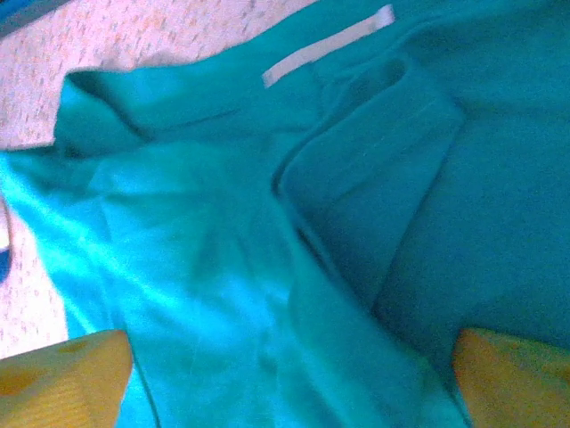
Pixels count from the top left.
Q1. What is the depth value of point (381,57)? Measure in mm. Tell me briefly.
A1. Point (381,57) sits 99 mm from the camera.

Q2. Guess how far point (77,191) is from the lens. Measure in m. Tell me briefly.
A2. Relative to the camera, point (77,191) sits at a depth of 0.141 m.

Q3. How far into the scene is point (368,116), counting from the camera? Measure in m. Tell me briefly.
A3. Relative to the camera, point (368,116) sits at a depth of 0.096 m.

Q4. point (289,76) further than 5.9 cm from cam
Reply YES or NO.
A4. YES

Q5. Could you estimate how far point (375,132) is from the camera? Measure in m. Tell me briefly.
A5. Measured from the camera, point (375,132) is 0.096 m away.

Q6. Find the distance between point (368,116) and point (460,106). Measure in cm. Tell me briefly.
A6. The vector from point (368,116) to point (460,106) has a length of 2.4 cm.

